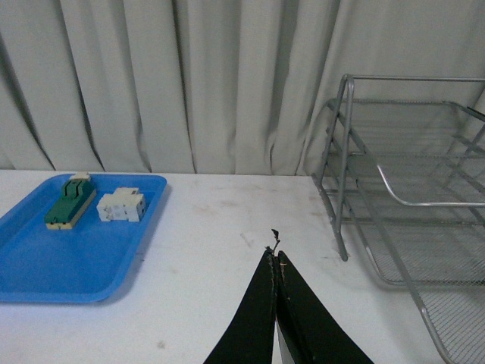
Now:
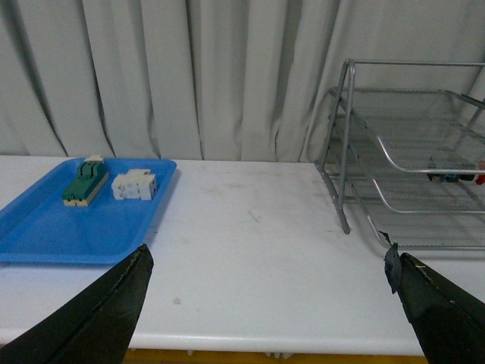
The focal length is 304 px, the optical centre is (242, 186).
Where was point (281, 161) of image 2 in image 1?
[277, 175]
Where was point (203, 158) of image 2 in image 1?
[196, 171]
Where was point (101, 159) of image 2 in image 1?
[88, 177]
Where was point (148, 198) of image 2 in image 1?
[136, 219]
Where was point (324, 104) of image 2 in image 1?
[322, 115]
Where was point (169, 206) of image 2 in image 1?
[157, 229]
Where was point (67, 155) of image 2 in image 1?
[54, 168]
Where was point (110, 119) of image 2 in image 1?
[96, 133]
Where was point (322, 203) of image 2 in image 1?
[319, 224]
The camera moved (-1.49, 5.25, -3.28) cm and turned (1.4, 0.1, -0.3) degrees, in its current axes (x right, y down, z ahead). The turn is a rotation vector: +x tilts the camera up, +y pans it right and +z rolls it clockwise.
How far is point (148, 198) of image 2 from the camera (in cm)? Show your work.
Match in image 1: (136, 219)
Lens distortion: small
With the camera's turn undone = (136, 219) rotated by (-1.4, -0.1, 0.3) degrees = (135, 226)
Disparity in y = 226 − 198 = 28 px
Pixels from centre = 226 − 186 = 40 px
Depth = (focal length × move down − pixels from centre × move ahead) ÷ disparity = (304 × 5.25 − 40 × (-3.28)) ÷ 28 = (1596 − (-131.2)) ÷ 28 = 1727.2 ÷ 28 = 61.7 cm
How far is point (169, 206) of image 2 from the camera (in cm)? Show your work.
Match in image 1: (157, 229)
Lens distortion: small
With the camera's turn undone = (157, 229) rotated by (-1.4, -0.1, 0.3) degrees = (156, 236)
Disparity in y = 236 − 206 = 30 px
Pixels from centre = 236 − 186 = 50 px
Depth = (focal length × move down − pixels from centre × move ahead) ÷ disparity = (304 × 5.25 − 50 × (-3.28)) ÷ 30 = (1596 − (-164)) ÷ 30 = 1760 ÷ 30 = 58.7 cm
